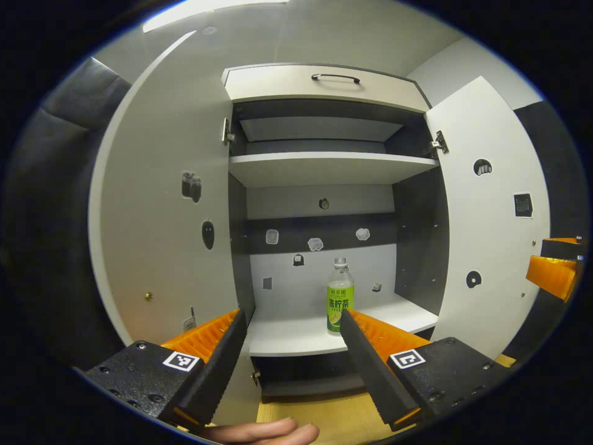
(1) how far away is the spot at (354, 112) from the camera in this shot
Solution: Maybe 39.8 centimeters.
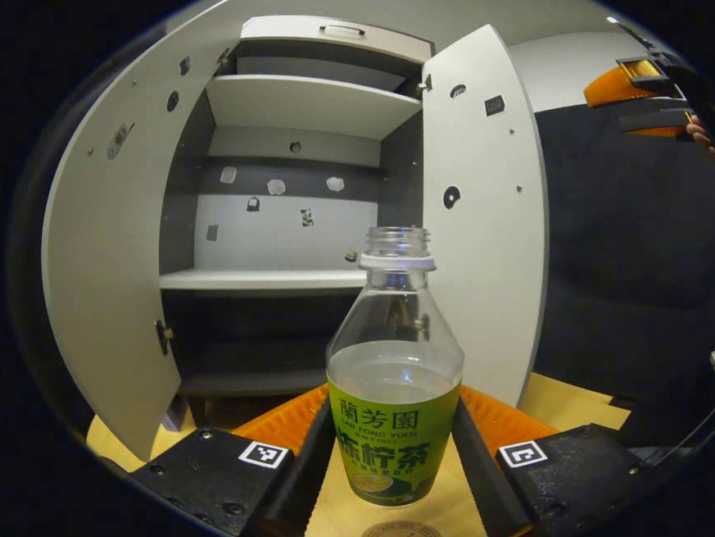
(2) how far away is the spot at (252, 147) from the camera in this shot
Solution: Maybe 58.3 centimeters.
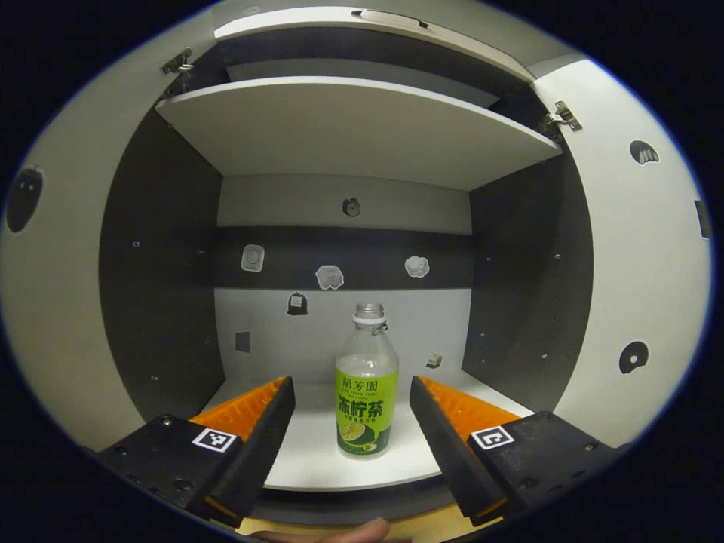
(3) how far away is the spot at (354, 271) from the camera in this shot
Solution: Maybe 40.2 centimeters.
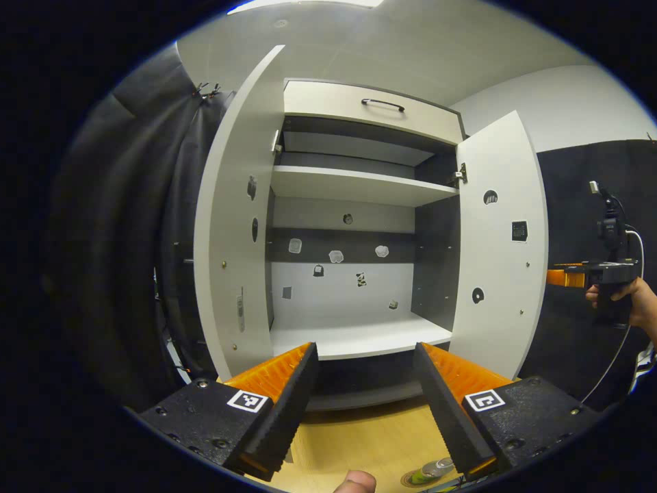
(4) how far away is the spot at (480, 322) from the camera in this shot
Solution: Maybe 35.9 centimeters.
